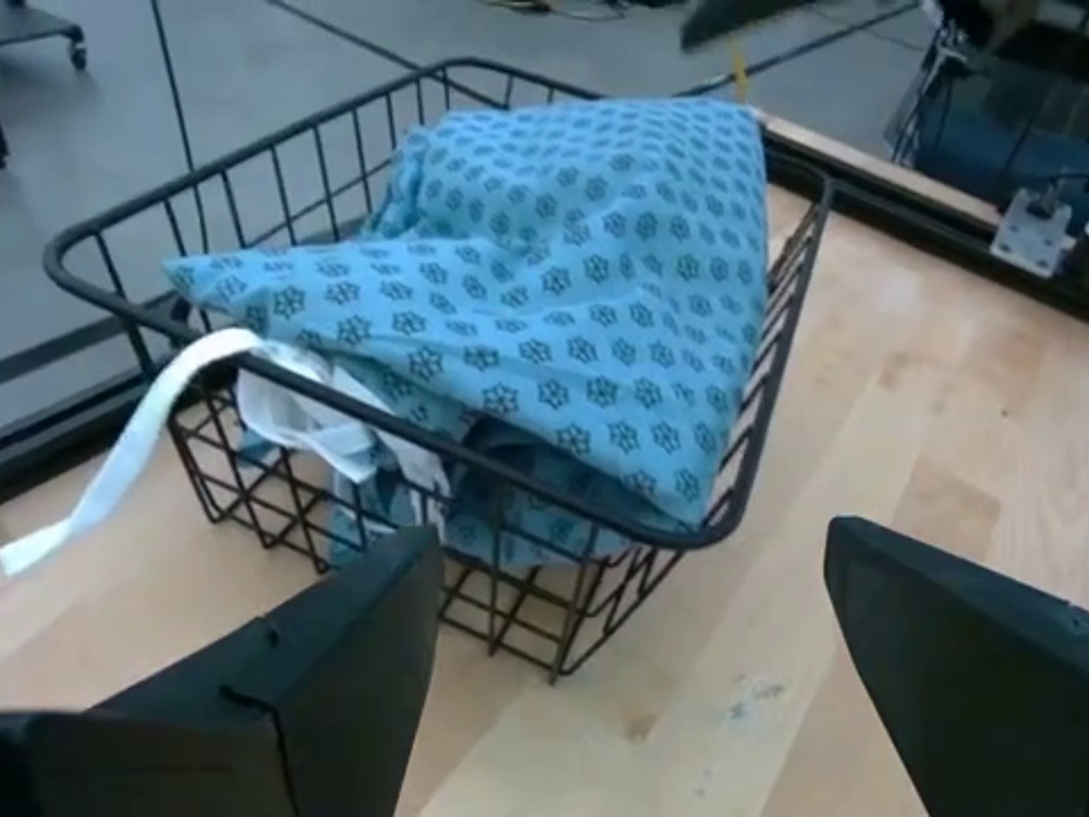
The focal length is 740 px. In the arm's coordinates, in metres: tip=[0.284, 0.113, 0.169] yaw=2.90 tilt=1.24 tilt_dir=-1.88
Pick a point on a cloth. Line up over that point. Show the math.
Cloth: pixel (563, 271)
Where the gripper would land: below the image
Offset right in the image: about -0.004 m
Offset up in the image: about 0.154 m
Image right, in the arm's axes = (cos(yaw), sin(yaw)) = (cos(2.90), sin(2.90)) = (-0.971, 0.239)
Image up, in the arm's axes = (-sin(yaw), cos(yaw)) = (-0.239, -0.971)
Move = offset right * image right + offset up * image up = -0.004 * (-0.971, 0.239) + 0.154 * (-0.239, -0.971) = (-0.033, -0.150) m
Target = tip + move = (0.284, 0.113) + (-0.033, -0.150) = (0.251, -0.037) m
Length of the move = sqrt((-0.033)^2 + (-0.150)^2) = 0.154 m
Lined up already (within 0.02 m)? 0.154 >= 0.02, so no
